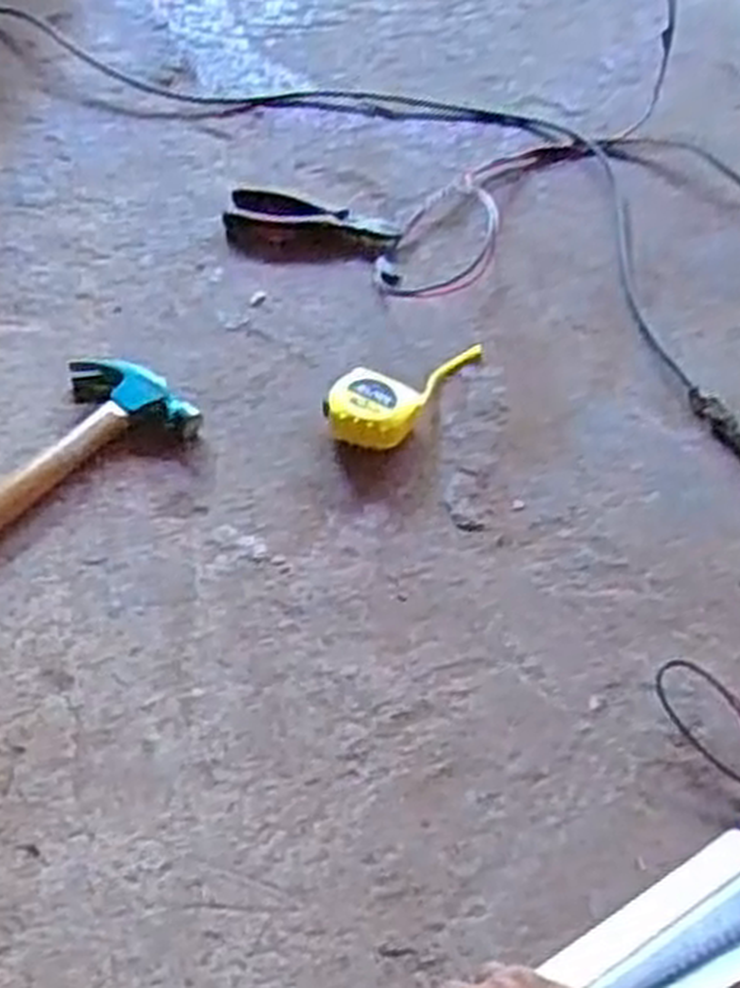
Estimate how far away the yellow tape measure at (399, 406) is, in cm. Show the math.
Opposite edges: (329, 389), (478, 360)
Real size: about 12.0 cm
Size in pixels = sqrt((478 - 329)^2 + (389 - 360)^2) = 152 px
Focal length: about 1110 px
Depth = focal length * real size / size in pixels = 1110 * 12.0 / 152 = 87.6 cm
